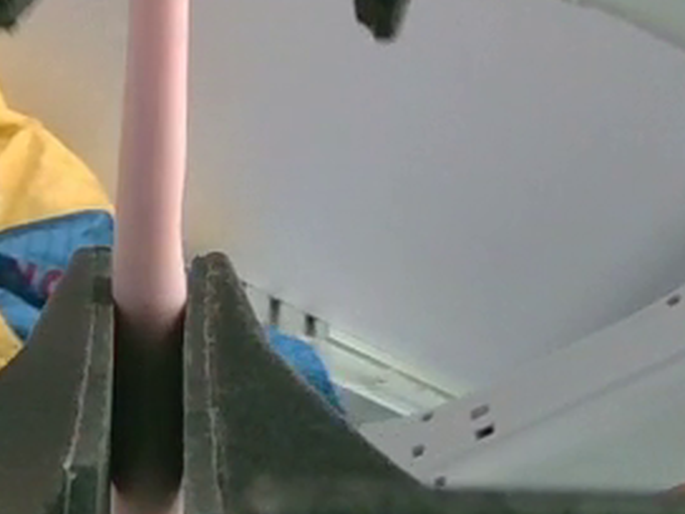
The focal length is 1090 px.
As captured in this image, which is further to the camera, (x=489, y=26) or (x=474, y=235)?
(x=474, y=235)

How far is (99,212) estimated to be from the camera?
2.140 ft

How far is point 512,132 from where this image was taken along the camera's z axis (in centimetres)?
74.3

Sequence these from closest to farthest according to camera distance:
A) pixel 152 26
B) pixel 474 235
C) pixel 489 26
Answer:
pixel 152 26, pixel 489 26, pixel 474 235

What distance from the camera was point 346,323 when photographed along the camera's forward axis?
2.726 feet

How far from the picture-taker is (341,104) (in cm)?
72.9

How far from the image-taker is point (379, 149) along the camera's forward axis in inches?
29.46

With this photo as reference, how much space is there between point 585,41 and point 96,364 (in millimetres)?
647

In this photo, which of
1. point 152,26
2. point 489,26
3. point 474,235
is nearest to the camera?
point 152,26

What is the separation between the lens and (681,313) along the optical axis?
435 millimetres

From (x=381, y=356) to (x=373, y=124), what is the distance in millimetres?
190

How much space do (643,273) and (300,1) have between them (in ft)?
1.038

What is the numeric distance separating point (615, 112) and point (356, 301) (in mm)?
227

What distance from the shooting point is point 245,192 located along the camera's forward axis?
76.5 cm

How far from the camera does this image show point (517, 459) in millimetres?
442

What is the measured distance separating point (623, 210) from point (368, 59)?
20.9 cm

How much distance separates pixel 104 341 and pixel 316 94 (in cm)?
62.7

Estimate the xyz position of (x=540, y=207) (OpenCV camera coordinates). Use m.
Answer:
(0.133, -0.036, 0.776)

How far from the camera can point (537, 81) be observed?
722 mm

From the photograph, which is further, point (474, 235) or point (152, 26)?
point (474, 235)

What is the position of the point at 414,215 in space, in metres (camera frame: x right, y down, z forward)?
(0.047, -0.031, 0.778)

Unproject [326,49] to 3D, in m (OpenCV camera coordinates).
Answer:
(-0.012, -0.136, 0.704)
